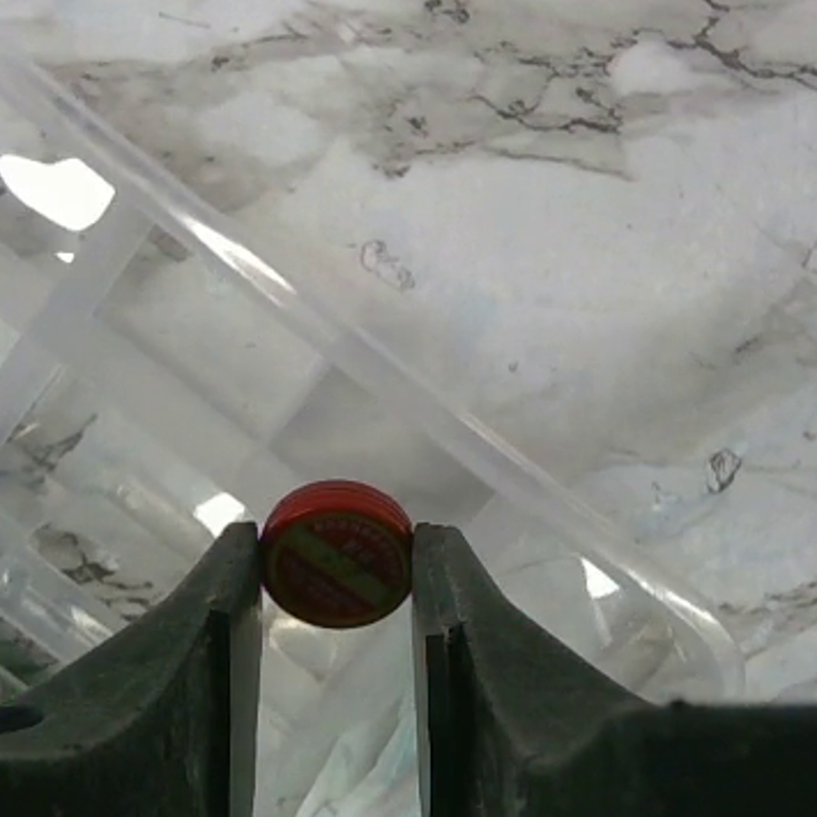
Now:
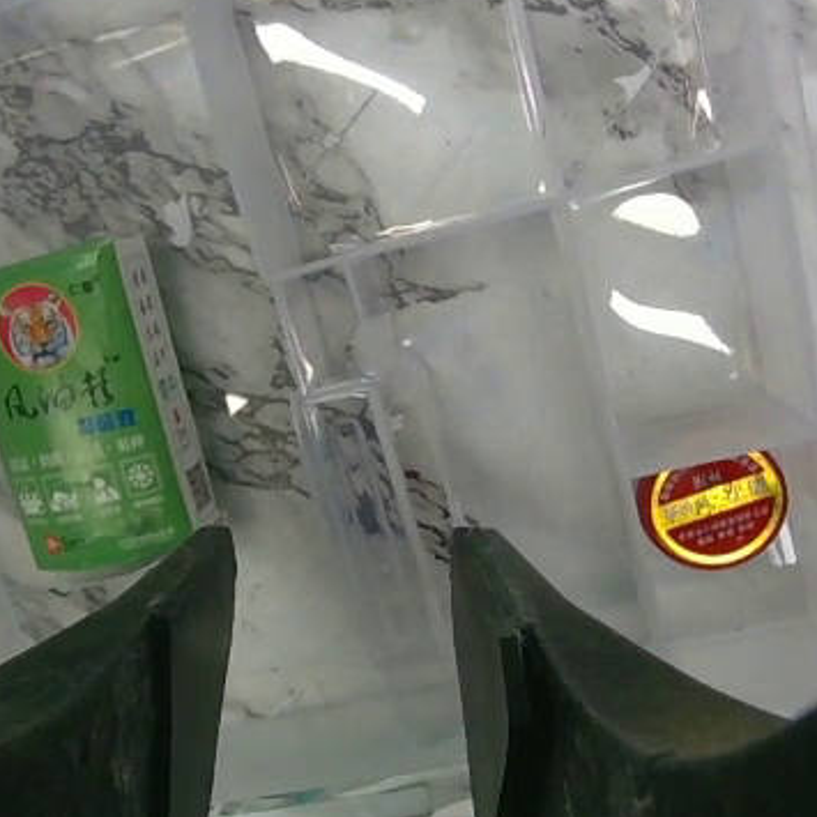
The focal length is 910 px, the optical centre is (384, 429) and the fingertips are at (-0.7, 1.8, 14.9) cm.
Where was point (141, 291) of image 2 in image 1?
out of view
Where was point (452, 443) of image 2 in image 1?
[162, 540]
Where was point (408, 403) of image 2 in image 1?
[111, 532]
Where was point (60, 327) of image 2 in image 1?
out of view
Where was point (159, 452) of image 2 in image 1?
out of view
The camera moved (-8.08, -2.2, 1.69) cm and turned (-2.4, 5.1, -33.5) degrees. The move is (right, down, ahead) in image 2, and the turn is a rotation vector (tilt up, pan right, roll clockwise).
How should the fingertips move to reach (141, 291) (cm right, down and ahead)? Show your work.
Match in image 1: out of view, so can't triangulate
Depth by eye ≈ 16.2 cm
Right of the camera = (x − centre x) × depth ÷ focal length = (141 − 384) × 16.2 ÷ 910 = -4.3 cm
Down from the camera = (y − centre y) × depth ÷ focal length = (291 − 429) × 16.2 ÷ 910 = -2.5 cm
From the fingertips = (right, down, depth) − fingertips = (-4.3, -2.5, 16.2) − (-0.7, 1.8, 14.9) = (-3.6, -4.3, 1.3) cm
Between the fingers? no
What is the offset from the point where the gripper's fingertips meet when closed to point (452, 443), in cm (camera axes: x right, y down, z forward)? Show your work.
Match in image 1: (162, 540)
Lens distortion: small
Without the rotation = (162, 540) rotated by (2.4, -5.1, 33.5) degrees = (64, 338)
Disparity in x = 64 − 452 = -388 px
Pixels from centre = 64 − 384 = -320 px
Depth = (focal length × move right − pixels from centre × move ahead) ÷ disparity = (910 × (-8.08) − (-320) × 1.69) ÷ (-388) = (-7352.8 − (-540.8)) ÷ (-388) = -6812 ÷ (-388) = 17.6 cm
Right of the camera = (x − centre x) × depth ÷ focal length = (452 − 384) × 17.6 ÷ 910 = 1.3 cm
Down from the camera = (y − centre y) × depth ÷ focal length = (443 − 429) × 17.6 ÷ 910 = 0.3 cm
From the fingertips = (right, down, depth) − fingertips = (1.3, 0.3, 17.6) − (-0.7, 1.8, 14.9) = (2.0, -1.5, 2.7) cm
Between the fingers? no
